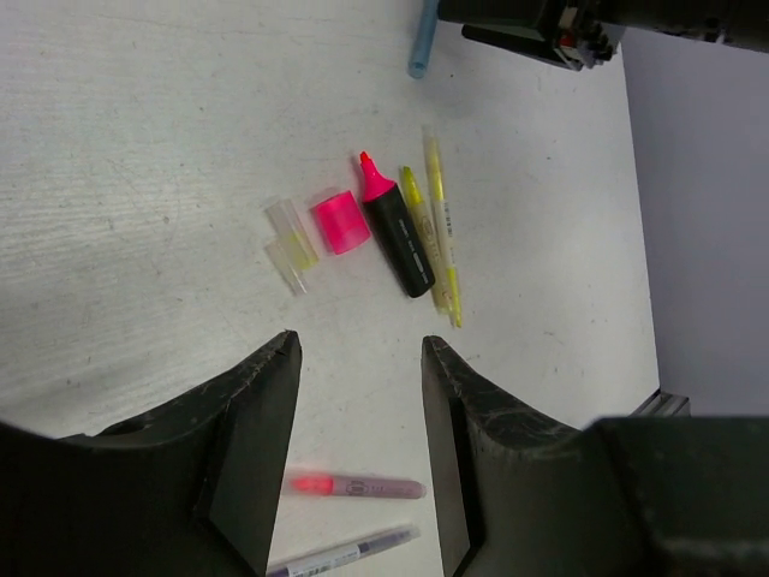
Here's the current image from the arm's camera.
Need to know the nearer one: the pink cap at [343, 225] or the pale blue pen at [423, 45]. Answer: pink cap
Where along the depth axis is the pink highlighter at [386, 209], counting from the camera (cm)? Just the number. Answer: 29
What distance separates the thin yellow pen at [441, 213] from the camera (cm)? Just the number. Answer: 33
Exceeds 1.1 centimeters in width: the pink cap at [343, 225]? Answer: Yes
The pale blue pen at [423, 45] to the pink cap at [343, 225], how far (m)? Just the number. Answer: 0.15
